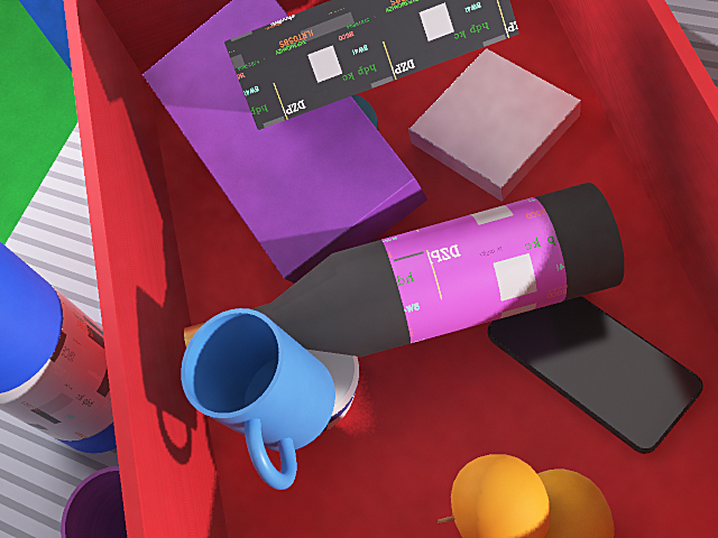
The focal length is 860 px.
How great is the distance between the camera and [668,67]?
56.3 cm

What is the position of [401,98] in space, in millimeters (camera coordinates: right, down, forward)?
(37, -153, 768)

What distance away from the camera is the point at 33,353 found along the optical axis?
1.719 feet

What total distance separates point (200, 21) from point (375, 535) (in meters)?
0.47

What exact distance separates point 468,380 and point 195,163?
1.054 ft

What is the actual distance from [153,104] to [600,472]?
0.52 meters

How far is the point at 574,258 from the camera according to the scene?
22.62 inches

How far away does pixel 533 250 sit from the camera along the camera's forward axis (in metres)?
0.57

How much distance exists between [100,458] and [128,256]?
18.4 cm

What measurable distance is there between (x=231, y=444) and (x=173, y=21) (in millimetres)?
379

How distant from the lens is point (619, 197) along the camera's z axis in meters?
0.69

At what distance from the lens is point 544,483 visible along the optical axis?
1.801 ft

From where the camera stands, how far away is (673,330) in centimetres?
63.7

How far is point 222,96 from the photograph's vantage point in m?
0.66

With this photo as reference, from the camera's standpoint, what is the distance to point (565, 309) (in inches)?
25.52

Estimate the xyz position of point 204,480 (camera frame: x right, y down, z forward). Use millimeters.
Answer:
(-111, 152, 609)

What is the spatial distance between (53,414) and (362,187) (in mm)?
272

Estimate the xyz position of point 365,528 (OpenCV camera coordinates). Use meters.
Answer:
(0.004, 0.185, 0.611)
